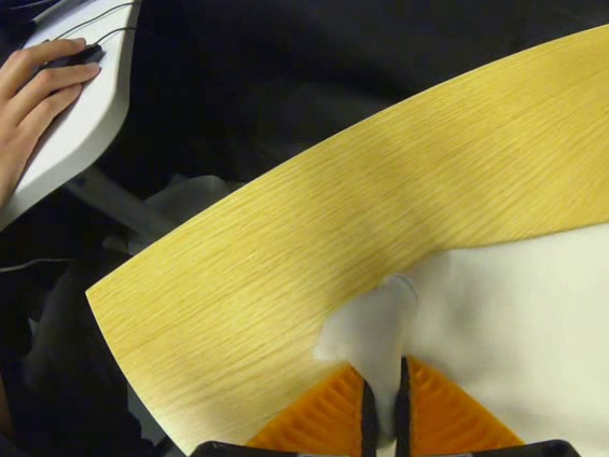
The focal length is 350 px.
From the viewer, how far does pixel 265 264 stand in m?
0.169

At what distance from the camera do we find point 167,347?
164 mm

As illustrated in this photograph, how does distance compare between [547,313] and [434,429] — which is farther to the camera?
[547,313]

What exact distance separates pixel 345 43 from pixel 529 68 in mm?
560

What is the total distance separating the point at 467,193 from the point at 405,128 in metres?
0.055

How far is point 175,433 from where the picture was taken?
0.147m

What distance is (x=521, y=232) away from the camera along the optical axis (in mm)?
152

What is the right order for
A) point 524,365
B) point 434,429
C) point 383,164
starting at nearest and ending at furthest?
1. point 434,429
2. point 524,365
3. point 383,164

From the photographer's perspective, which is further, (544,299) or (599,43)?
(599,43)

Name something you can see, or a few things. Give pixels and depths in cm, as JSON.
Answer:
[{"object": "table", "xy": [460, 151], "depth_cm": 17.2}, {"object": "sleeve cuff", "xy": [374, 334], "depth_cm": 13.9}]

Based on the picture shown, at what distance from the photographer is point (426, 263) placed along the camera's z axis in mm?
154

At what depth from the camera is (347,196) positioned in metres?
0.174

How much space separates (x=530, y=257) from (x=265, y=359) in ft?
0.470

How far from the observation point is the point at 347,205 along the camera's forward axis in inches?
6.78

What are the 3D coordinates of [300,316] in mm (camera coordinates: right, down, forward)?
(-3, 46, 158)

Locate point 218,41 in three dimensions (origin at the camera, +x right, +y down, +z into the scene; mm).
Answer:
(-221, -460, 653)

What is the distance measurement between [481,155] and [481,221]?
0.149 feet

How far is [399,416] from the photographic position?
0.097m
